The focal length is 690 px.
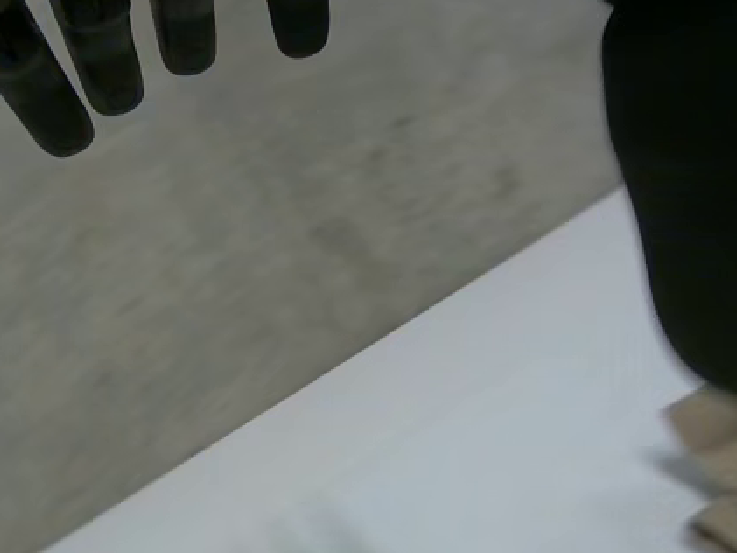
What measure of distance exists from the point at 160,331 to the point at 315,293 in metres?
0.14

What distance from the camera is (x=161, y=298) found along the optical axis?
56.2 cm

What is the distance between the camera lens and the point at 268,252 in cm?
60.1

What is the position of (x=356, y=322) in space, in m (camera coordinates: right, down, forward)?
(-0.012, 0.044, 0.648)

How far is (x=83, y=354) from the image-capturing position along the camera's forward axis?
0.54 meters

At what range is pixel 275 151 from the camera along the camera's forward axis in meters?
0.59

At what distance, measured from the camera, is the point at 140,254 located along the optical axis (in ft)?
1.80

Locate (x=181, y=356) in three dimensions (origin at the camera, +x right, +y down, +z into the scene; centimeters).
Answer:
(-16.0, 6.8, 57.6)

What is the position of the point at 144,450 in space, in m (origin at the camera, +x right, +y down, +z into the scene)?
(-0.192, 0.149, 0.570)

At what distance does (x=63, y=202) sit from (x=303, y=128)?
0.21m

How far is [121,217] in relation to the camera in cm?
53.8

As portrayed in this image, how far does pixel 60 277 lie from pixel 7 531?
214 millimetres

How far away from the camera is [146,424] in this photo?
22.40 inches

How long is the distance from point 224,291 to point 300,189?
11.1 cm

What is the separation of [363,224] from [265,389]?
0.18 meters

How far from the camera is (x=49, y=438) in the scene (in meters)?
0.54

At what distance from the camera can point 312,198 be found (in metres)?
0.61

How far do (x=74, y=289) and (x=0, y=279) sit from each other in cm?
5.4
